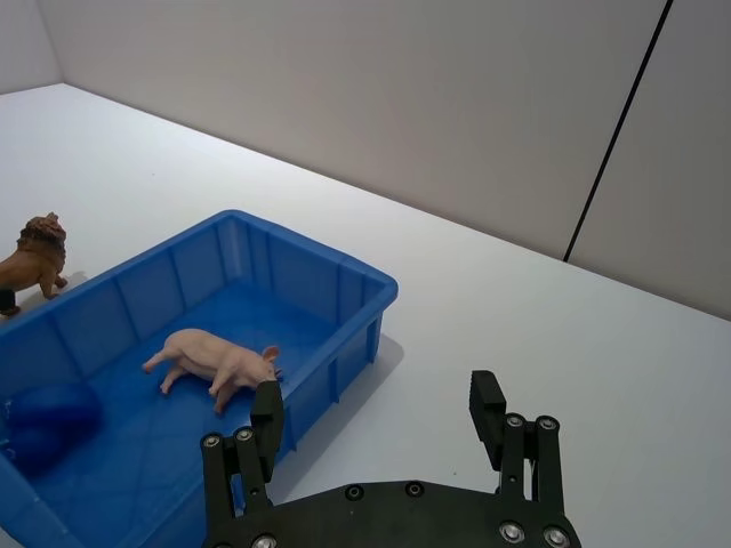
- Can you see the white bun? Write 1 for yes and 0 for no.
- 0
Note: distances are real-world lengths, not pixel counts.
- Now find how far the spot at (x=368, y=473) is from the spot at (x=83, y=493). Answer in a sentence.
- The distance of the spot at (x=83, y=493) from the spot at (x=368, y=473) is about 0.170 metres.
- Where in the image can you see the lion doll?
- (x=34, y=257)
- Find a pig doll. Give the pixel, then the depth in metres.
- (x=218, y=355), 0.317 metres
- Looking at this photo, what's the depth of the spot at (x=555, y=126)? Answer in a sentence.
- The distance between the camera and the spot at (x=555, y=126) comes out to 0.431 metres.
